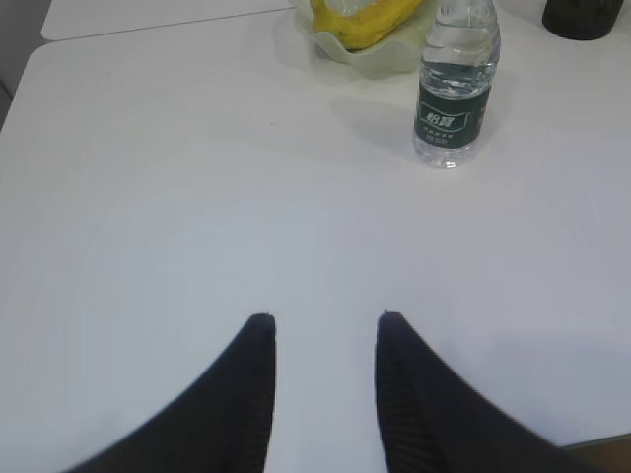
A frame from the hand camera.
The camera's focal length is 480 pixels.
how do i move the hand so it points straight at the bottle seen at column 460, row 54, left/right and up/down
In inches, please. Positive means right and down.
[4.1, -2.4]

Along the gripper's pointing direction, would the bottle seen at column 460, row 54 lie beyond a 20 inches advance?
Nope

